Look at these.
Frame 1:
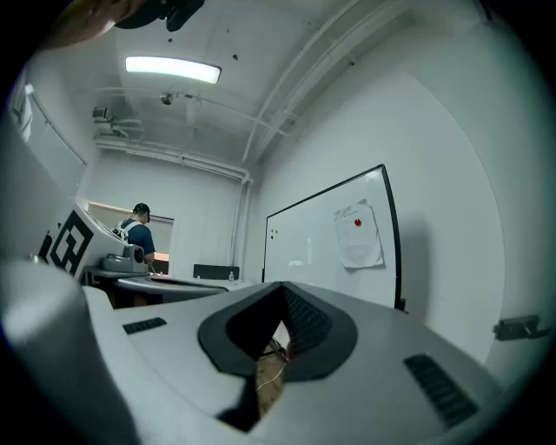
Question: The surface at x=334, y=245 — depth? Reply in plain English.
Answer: Looks like 0.653 m.

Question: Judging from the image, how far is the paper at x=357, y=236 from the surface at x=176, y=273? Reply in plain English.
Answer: The distance is about 2.633 m.

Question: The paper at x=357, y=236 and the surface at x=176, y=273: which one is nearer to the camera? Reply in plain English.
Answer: Pretty sure it's the paper at x=357, y=236.

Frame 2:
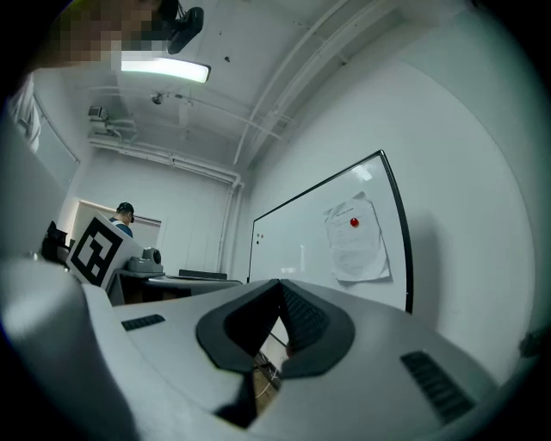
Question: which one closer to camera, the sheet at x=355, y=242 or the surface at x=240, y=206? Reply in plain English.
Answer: Looks like the sheet at x=355, y=242.

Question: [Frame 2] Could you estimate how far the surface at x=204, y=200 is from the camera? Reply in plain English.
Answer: About 1.962 m from the camera.

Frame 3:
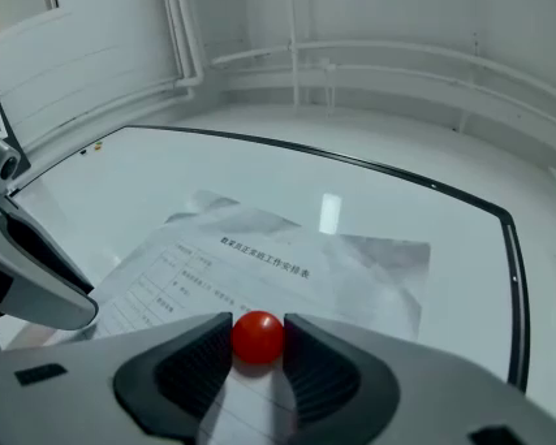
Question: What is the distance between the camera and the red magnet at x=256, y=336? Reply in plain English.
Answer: I'd say 0.103 m.

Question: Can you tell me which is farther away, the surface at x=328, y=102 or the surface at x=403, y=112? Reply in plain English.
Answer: My answer is the surface at x=328, y=102.

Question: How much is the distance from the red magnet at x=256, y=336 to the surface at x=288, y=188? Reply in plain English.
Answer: Roughly 0.157 m in a straight line.

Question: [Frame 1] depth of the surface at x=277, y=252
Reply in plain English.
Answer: The camera is 1.146 m from the surface at x=277, y=252.

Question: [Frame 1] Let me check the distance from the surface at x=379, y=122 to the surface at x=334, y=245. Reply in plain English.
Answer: I'd say 0.889 m.

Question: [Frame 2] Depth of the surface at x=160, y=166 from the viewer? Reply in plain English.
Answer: 1.732 m from the camera.

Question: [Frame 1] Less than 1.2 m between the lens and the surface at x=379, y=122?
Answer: yes

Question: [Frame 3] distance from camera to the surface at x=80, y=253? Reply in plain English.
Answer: About 0.165 m from the camera.

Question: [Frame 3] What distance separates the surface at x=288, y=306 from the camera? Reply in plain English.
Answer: Approximately 0.122 m.

